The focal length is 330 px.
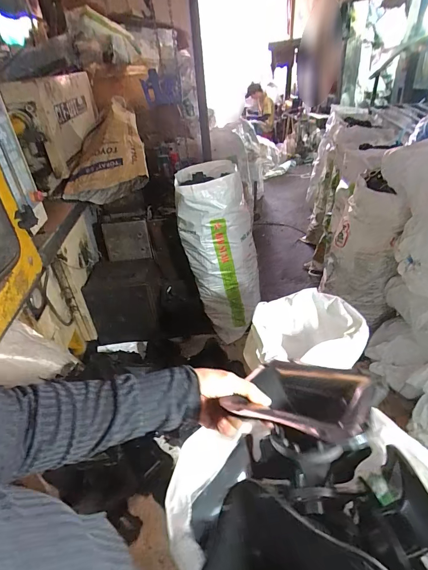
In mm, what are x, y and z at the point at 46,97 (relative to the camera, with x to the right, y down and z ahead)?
(-1019, -1146, 2004)

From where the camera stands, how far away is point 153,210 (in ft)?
6.833

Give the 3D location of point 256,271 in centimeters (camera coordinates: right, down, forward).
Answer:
(24.5, -7.6, 188.3)

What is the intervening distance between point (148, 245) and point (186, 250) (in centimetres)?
23.1

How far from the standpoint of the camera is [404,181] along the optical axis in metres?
1.238

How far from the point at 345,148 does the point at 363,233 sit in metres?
1.077

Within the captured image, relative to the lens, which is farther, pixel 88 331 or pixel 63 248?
pixel 88 331

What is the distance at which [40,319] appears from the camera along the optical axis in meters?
1.416

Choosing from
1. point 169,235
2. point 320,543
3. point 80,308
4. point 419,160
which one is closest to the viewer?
point 320,543

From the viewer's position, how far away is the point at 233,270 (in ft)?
5.631

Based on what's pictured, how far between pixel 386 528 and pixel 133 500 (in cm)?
107.9

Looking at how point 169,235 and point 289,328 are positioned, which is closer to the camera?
point 289,328

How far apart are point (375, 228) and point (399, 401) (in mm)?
769

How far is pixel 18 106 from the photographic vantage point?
64.29 inches

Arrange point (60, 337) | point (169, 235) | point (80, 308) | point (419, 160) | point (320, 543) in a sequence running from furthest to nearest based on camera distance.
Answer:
point (169, 235) → point (80, 308) → point (60, 337) → point (419, 160) → point (320, 543)

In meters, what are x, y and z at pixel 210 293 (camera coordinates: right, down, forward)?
(-0.019, 0.048, 1.826)

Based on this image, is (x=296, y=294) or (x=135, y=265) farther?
(x=135, y=265)

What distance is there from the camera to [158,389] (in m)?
0.433

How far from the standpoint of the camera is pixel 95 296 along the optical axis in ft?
5.630

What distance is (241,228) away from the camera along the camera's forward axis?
163.7 centimetres

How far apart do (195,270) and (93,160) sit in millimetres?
886

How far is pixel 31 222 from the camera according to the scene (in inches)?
45.51

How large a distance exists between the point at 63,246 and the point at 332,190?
1774 mm
